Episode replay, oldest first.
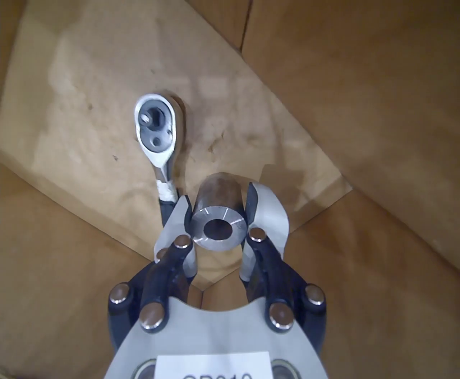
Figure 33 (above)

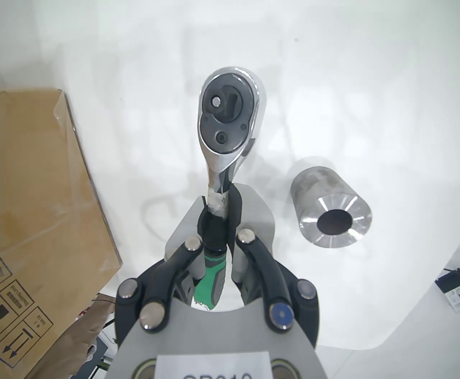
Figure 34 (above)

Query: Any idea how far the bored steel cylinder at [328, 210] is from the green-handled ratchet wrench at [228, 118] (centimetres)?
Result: 7.4
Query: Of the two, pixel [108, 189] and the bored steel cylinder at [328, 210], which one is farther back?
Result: pixel [108, 189]
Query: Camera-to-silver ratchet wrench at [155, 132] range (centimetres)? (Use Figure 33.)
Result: 11.9
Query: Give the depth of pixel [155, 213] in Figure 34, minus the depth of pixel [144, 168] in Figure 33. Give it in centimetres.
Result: 3.6
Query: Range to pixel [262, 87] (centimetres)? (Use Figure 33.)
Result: 12.3
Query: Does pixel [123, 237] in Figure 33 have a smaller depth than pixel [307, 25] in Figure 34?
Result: No.
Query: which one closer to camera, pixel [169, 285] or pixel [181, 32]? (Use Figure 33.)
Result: pixel [169, 285]
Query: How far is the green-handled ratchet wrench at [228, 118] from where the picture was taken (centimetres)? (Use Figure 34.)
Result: 8.5
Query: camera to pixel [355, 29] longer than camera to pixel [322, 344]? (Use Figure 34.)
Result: No.
